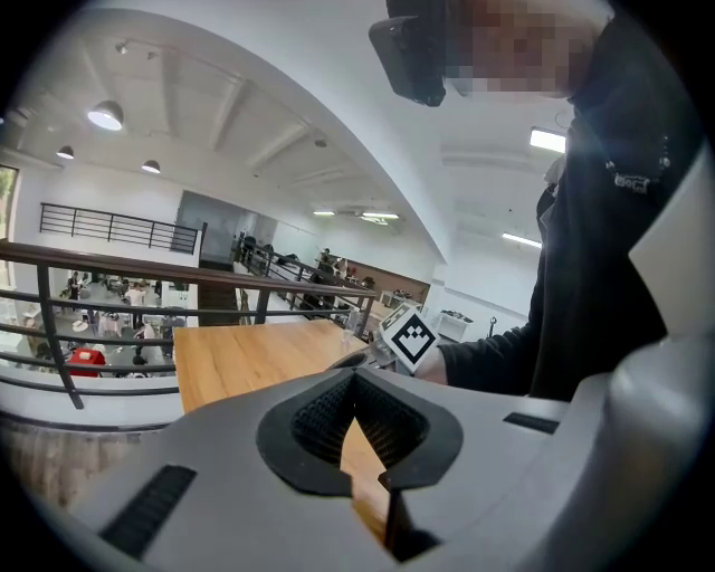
Prompt: Could you estimate how far pixel 249,189 is from the camera in m?
Response: 4.19m.

Prompt: I'd like the distance from the camera to pixel 362,174. Use m.
Response: 3.24m.

Prompt: Judge whether pixel 398,220 lies more than 10m away from the camera. True or false?
Response: False.

